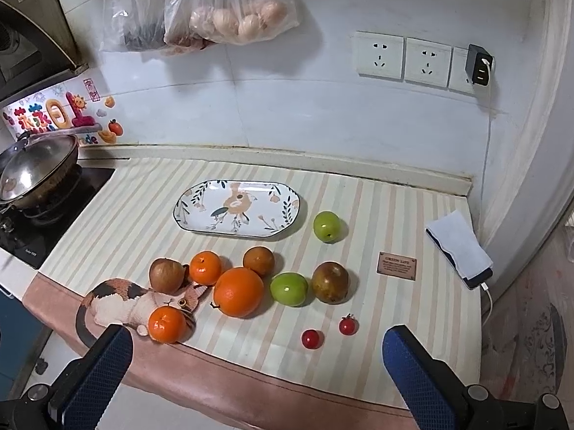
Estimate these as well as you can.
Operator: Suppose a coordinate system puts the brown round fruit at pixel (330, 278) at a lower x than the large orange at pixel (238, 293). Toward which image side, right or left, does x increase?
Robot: left
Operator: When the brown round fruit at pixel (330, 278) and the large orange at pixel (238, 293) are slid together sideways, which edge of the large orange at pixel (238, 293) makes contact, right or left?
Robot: right
